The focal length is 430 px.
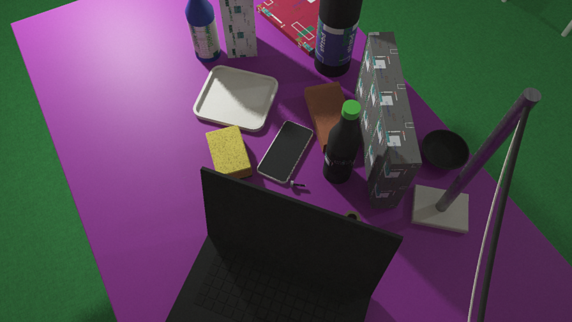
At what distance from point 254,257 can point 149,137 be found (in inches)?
14.40

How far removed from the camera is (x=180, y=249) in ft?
2.745

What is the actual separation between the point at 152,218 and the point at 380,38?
22.65 inches

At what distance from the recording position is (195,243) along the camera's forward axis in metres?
0.843

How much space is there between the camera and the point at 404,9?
8.151 feet

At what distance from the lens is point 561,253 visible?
1.795 meters

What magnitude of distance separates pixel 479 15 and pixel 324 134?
200.0 cm

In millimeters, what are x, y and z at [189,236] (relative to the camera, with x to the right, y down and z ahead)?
(-188, 148, 849)

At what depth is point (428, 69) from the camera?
2271 mm

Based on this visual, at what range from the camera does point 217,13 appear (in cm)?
114.8

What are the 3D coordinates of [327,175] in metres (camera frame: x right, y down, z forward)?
(0.085, 0.030, 0.895)

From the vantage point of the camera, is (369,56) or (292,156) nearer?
(369,56)

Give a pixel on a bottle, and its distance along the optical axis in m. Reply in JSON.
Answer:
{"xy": [343, 144], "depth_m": 0.777}

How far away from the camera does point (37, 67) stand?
1055mm

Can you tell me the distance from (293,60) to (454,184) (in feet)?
1.647

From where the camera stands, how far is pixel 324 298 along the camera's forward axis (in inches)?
30.76

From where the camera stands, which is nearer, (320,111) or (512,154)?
(512,154)

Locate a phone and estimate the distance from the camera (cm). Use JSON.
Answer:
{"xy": [285, 152], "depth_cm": 93.4}

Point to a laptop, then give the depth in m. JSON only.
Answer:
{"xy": [279, 259], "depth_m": 0.810}

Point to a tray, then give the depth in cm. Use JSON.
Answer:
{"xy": [236, 98], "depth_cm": 100.9}

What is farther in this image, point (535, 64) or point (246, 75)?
point (535, 64)
